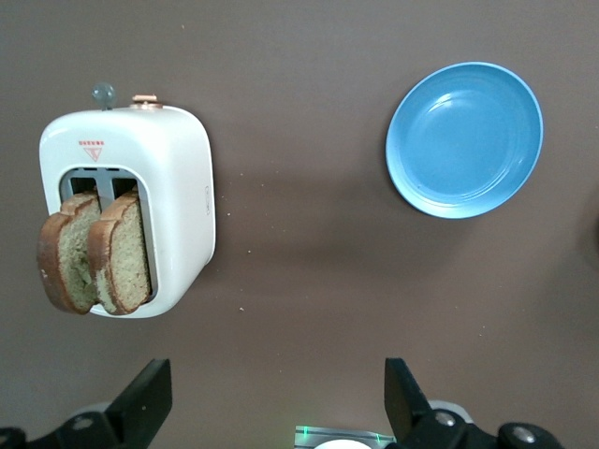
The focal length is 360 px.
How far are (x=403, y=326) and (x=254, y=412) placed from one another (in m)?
0.313

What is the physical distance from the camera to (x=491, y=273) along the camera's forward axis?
0.550m

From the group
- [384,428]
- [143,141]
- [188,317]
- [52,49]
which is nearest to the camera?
[143,141]

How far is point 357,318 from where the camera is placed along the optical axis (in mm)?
582

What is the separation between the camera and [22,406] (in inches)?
26.10

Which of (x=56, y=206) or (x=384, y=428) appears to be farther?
(x=384, y=428)

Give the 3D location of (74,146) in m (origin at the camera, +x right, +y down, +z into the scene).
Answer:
(-0.215, -0.077, 0.339)

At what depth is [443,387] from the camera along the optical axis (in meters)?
0.623

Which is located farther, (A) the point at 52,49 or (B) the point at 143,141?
(A) the point at 52,49

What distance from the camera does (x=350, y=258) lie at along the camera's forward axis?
0.548m

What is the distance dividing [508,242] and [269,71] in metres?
0.419

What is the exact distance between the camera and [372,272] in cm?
55.5

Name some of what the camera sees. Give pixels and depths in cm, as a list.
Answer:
- toaster (177, 206): 37.7 cm

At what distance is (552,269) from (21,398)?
3.055ft

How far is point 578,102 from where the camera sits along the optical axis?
1.530 ft

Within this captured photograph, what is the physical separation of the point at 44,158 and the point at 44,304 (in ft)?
1.170

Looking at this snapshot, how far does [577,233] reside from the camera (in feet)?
1.722

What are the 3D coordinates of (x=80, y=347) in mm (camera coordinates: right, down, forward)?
(-380, 204, 616)
